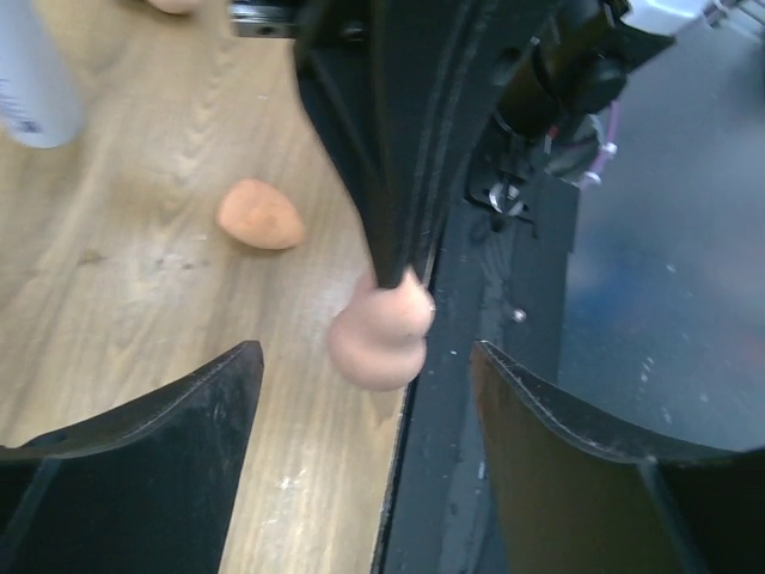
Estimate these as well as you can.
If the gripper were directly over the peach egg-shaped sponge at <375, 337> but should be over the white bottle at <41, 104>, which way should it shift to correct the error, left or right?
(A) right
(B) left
B

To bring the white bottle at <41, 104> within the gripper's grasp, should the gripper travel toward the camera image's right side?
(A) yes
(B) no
B

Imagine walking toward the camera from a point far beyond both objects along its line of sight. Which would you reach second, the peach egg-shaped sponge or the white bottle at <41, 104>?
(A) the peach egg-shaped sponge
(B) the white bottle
A

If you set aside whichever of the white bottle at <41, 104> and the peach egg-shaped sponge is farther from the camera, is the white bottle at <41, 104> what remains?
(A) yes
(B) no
B

